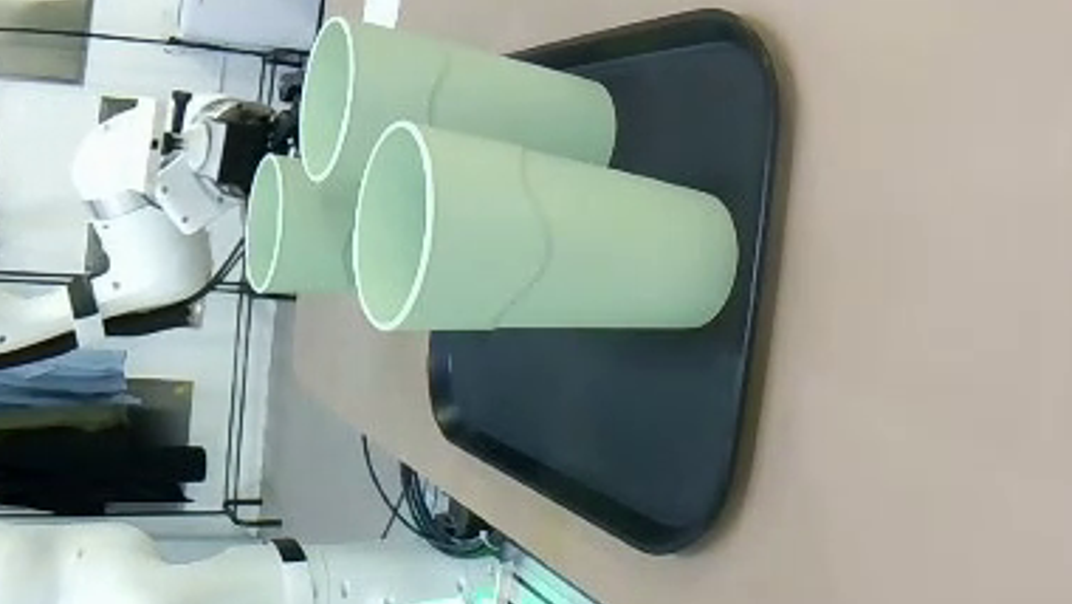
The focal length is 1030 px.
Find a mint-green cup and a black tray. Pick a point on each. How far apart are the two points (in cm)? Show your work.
Mint-green cup: at (483, 232), depth ≈ 38.6 cm
Black tray: at (616, 421), depth ≈ 53.7 cm
Gap across the image ≈ 11.0 cm
Depth gap = 53.7 - 38.6 = 15.1 cm
Total distance = sqrt(gap across the image^2 + depth gap^2) = sqrt(11.0^2 + 15.1^2) = 18.7 cm
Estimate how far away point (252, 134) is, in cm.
78.5
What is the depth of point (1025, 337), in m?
0.302
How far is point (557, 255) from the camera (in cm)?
40.5
